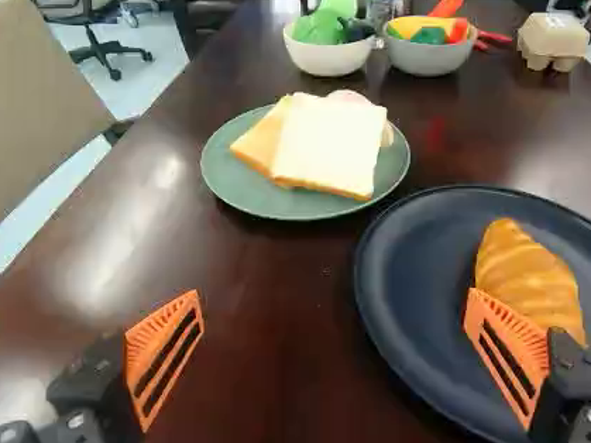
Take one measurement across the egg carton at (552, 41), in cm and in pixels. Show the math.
Real span ≈ 10.3 cm
Edge pixels: (552, 11), (552, 68)
Span in pixels = 68 − 11 = 57 px
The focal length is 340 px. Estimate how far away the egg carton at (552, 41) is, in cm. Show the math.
Distance from the camera = focal length × real span ÷ span in pixels = 340 × 10.3 ÷ 57 = 61.4 cm
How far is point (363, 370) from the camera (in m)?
0.247
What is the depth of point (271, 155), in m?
0.398
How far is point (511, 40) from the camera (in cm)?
73.5
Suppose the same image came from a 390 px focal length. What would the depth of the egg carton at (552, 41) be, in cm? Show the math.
Distance from the camera = focal length × real span ÷ span in pixels = 390 × 10.3 ÷ 57 = 70.5 cm
